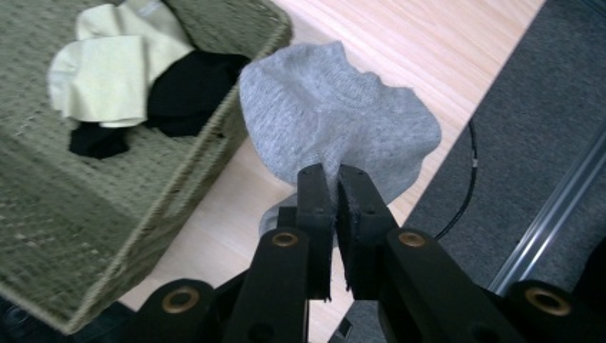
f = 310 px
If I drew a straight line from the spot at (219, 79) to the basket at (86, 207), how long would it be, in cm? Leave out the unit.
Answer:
19.4
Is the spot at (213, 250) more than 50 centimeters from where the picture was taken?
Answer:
No
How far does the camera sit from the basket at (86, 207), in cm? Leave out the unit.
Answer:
31.5
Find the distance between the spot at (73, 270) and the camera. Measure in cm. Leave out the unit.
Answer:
25.9
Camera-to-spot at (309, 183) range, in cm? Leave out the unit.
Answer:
9.7
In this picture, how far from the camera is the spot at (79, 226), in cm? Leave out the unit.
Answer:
31.6
